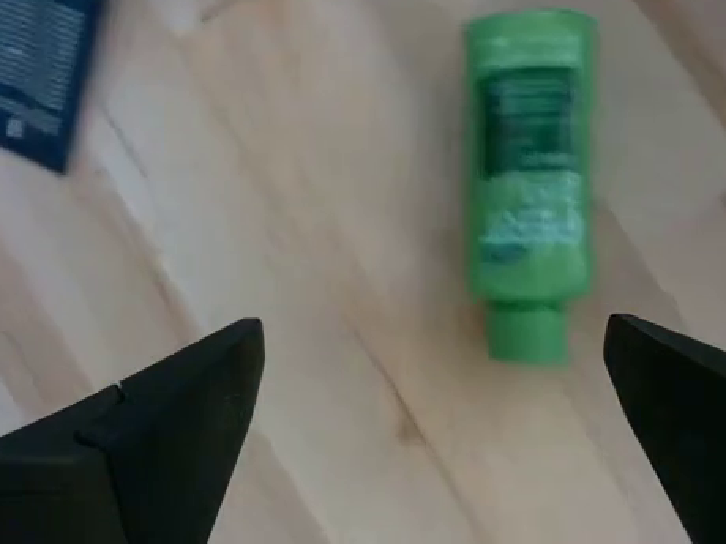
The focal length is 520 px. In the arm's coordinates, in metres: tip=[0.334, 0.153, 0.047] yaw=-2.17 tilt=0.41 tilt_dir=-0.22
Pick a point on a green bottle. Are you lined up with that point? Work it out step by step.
Green bottle: pixel (532, 48)
Going straight down, the gripper lands at: (459, 317)
Error right in the image ≈ 0.021 m
Error up in the image ≈ 0.076 m
Image right, in the arm's axes = (cos(yaw), sin(yaw)) = (cos(-2.17), sin(-2.17)) = (-0.564, -0.826)
Image up, in the arm's axes = (-sin(yaw), cos(yaw)) = (0.826, -0.564)
Move = error right * image right + error up * image up = 0.021 * (-0.564, -0.826) + 0.076 * (0.826, -0.564) = (0.051, -0.060) m
New position = tip + move = (0.334, 0.153) + (0.051, -0.060) = (0.385, 0.093) m
Length of the move = sqrt(0.051^2 + (-0.060)^2) = 0.079 m
Lined up (within 0.02 m)? 0.079 >= 0.02, so no
